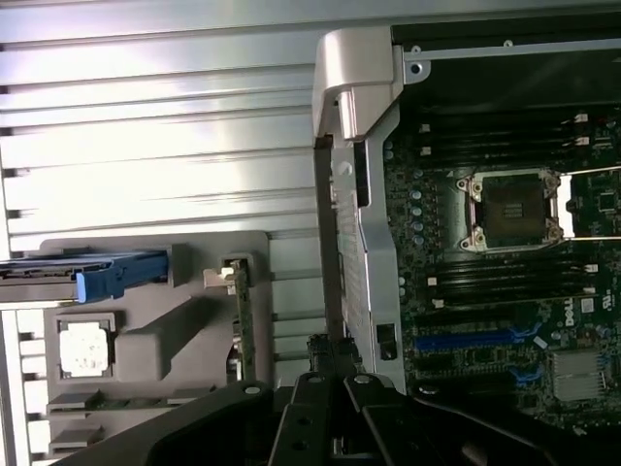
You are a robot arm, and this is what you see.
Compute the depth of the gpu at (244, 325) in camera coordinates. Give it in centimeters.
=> 29.3 centimeters
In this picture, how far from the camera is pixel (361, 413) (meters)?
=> 0.090 meters
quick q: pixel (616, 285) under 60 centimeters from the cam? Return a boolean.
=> true
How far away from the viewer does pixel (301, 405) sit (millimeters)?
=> 92 millimeters
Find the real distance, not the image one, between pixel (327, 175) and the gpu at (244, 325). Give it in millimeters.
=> 152 millimeters
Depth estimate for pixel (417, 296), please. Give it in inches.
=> 13.9 inches
